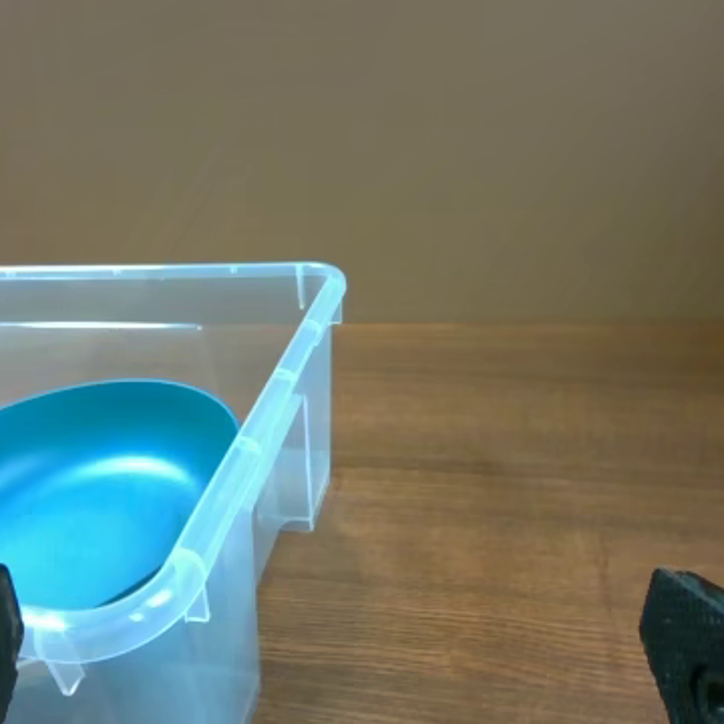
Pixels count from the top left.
[request] State the distance between the gripper fingertips and the container at (218,328). (Unit: m) Round it.
[reply] 0.33 m.
